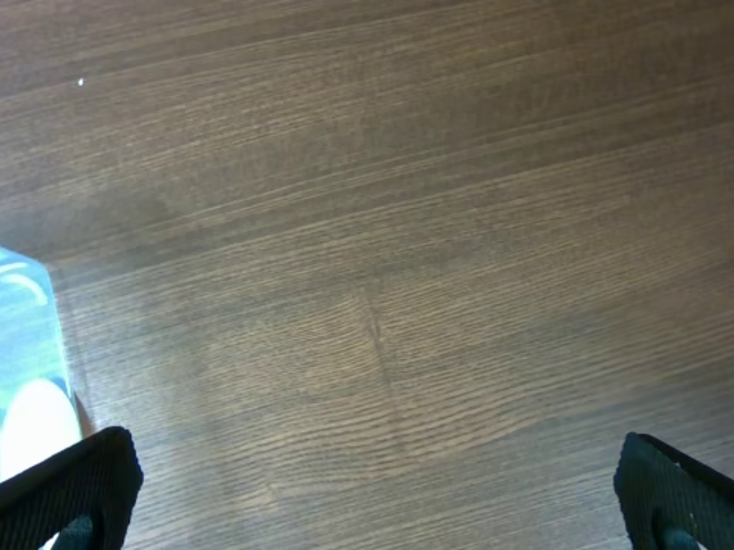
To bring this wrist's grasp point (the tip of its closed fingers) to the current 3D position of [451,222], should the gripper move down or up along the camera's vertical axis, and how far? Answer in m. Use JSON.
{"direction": "up", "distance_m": 0.065}

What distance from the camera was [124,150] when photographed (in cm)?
30.1

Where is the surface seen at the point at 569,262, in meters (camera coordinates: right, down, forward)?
(0.117, -0.007, 0.283)

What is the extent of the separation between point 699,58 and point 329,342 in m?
0.29

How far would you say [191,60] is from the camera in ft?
1.02

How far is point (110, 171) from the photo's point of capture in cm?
29.9

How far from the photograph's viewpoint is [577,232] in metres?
0.29

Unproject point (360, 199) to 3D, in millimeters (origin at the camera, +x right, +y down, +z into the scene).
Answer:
(-4, -45, 292)

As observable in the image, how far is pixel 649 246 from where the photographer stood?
0.28 metres

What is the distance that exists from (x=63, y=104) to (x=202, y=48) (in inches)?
3.64

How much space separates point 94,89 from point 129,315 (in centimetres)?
14.6

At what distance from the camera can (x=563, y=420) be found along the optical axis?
10.50 inches

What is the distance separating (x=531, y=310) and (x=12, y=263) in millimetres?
294

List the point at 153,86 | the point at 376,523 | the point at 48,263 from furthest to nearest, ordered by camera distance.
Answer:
1. the point at 153,86
2. the point at 48,263
3. the point at 376,523

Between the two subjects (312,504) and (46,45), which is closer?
(312,504)

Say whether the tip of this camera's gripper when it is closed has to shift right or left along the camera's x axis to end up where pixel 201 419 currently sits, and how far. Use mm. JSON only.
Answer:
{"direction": "left", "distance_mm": 92}

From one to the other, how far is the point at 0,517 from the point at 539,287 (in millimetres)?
262

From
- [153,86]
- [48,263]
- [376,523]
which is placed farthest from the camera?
[153,86]

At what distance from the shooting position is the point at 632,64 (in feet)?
1.00

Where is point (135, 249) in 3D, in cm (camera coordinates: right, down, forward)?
(-13.4, -1.5, 28.9)

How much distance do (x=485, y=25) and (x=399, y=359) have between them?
0.22 m

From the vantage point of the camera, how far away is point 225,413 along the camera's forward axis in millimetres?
271

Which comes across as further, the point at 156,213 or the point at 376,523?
the point at 156,213

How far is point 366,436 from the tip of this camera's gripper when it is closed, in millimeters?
180

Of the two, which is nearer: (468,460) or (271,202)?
(468,460)

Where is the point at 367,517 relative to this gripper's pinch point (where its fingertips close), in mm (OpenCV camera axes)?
(-1, 93, 165)

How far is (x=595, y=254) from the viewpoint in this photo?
0.930 ft
